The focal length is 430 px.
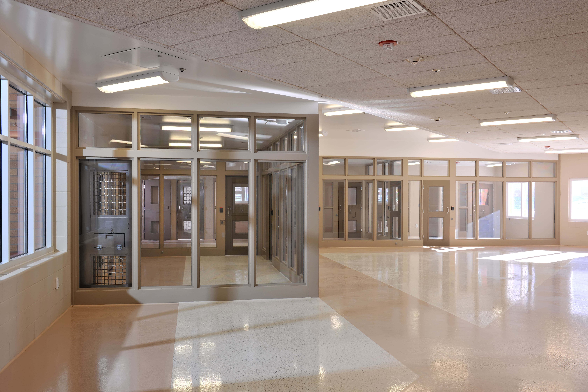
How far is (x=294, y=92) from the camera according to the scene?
19.1ft

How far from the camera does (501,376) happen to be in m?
3.67

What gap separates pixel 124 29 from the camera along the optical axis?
3.30 meters

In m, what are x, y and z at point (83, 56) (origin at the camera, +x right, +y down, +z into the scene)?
(-2.16, -1.43, 4.46)

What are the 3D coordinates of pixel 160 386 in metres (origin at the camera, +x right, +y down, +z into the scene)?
(-1.05, 1.50, 3.42)

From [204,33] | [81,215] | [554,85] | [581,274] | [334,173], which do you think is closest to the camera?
[204,33]

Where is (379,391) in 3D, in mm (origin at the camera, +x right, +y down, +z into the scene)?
(656, 1508, 3346)

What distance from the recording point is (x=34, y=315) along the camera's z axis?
457 centimetres

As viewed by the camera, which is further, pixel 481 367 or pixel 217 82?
pixel 217 82

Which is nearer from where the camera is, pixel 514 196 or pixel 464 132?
pixel 464 132

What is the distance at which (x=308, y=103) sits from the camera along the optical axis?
21.4 feet

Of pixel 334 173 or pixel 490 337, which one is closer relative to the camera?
pixel 490 337

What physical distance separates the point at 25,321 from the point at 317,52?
385cm

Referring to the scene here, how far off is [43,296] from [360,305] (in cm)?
395

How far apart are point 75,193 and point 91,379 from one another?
3.20 metres

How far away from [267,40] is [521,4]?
1833 millimetres

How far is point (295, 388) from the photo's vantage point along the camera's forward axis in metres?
3.40

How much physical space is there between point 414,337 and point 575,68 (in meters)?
3.16

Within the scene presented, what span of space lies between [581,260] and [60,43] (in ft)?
38.6

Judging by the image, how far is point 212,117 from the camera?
20.9ft

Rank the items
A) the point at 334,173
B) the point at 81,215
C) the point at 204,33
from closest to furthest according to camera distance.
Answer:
the point at 204,33 → the point at 81,215 → the point at 334,173

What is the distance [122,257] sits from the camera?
623 centimetres

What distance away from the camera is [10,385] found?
11.2 feet
